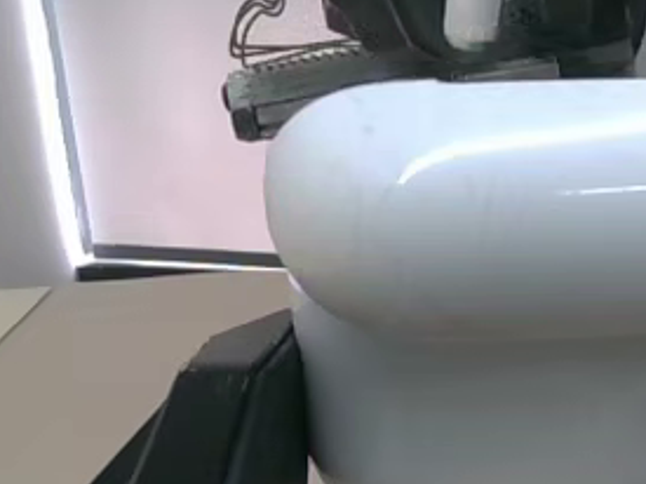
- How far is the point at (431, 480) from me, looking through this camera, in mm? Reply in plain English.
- From where the picture was taken, the point at (431, 480) is about 91 millimeters away.
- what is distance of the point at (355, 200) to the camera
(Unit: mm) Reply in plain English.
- The depth at the point at (355, 200) is 75 millimeters.
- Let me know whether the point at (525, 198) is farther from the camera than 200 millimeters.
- Nope.
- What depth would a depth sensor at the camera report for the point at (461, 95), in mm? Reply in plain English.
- From the viewpoint of this photo, the point at (461, 95) is 80 millimeters away.
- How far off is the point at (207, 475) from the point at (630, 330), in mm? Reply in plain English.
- A string stretched from the point at (630, 330) to the point at (207, 475) would measure 38 millimeters.
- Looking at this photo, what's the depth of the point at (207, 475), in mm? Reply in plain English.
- The point at (207, 475) sits 70 millimeters from the camera.
